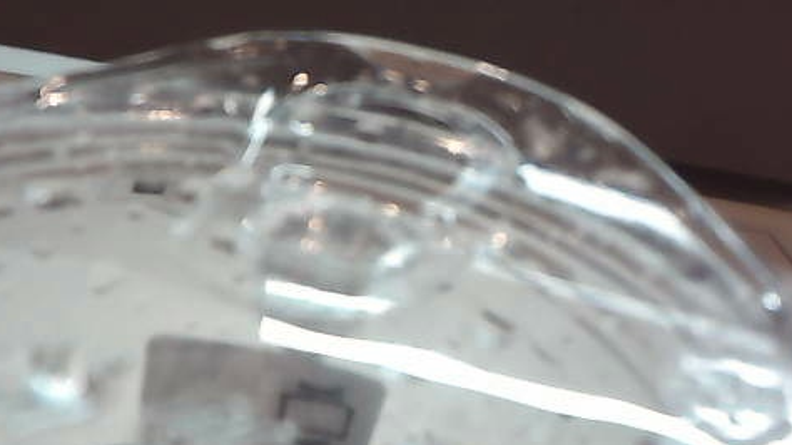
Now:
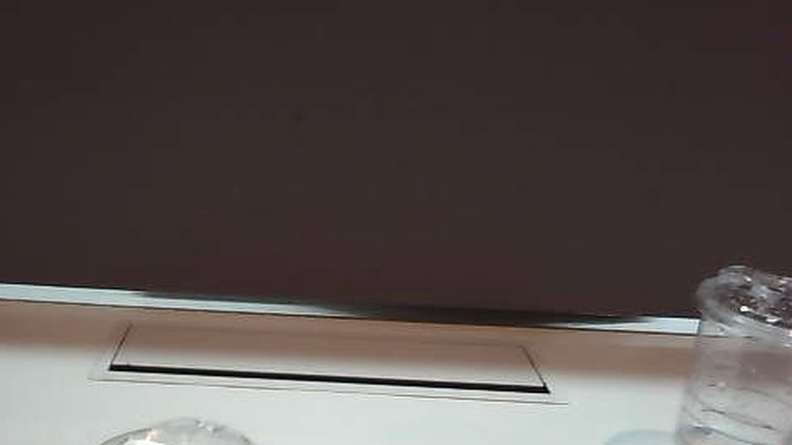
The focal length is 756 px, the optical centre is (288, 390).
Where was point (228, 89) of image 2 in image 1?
out of view
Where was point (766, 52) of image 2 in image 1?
out of view
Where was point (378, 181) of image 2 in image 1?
out of view
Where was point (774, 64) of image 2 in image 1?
out of view
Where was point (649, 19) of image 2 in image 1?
out of view
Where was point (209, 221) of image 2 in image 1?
out of view
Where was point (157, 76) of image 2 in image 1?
out of view
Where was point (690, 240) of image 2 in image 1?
out of view
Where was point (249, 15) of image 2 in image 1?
out of view
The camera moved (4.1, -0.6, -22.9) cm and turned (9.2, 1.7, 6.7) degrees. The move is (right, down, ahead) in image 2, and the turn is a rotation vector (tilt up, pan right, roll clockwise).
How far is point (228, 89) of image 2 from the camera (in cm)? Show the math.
Same point in image 1: out of view, so can't triangulate
Estimated depth ≈ 64.7 cm
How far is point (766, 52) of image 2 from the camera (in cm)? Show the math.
Same point in image 1: out of view, so can't triangulate
Estimated depth ≈ 62.1 cm
